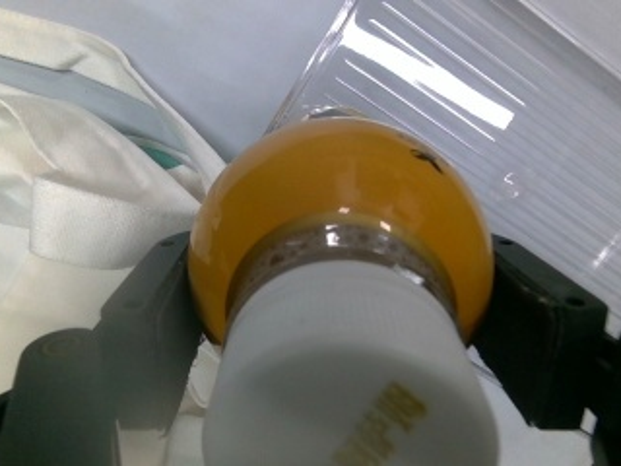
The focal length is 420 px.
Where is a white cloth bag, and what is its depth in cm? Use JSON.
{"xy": [49, 230], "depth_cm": 13.0}
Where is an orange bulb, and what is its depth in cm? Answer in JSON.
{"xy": [334, 171], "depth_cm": 7.5}
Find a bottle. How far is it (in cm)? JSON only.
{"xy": [342, 257], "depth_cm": 6.7}
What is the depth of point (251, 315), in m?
0.061
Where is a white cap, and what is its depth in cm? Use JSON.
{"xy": [348, 391], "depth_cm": 5.3}
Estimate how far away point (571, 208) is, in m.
0.240
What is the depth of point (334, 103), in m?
0.228
